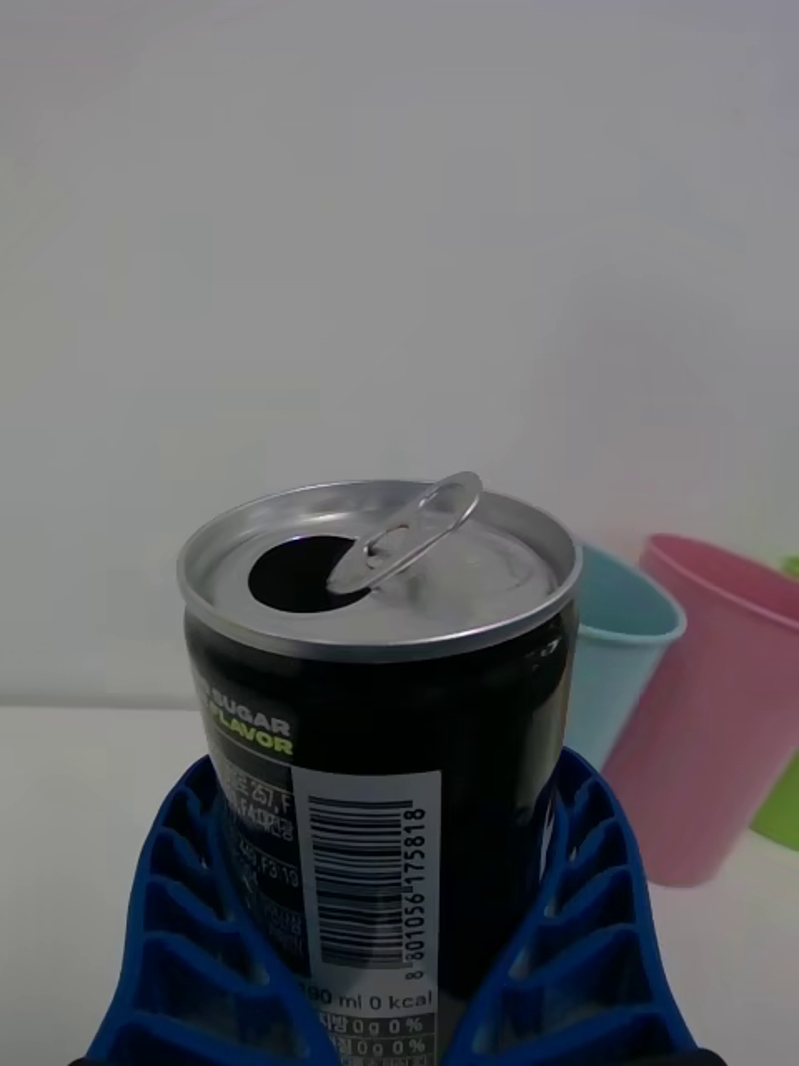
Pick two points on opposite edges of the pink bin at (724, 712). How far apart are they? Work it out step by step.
Actual size ≈ 26.4 cm
Edges: (678, 883), (736, 555)
Size in pixels = √((736 - 678)² + (883 - 555)²) = 333 px
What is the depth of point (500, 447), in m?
0.499
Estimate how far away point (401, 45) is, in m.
0.382
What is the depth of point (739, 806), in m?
0.461
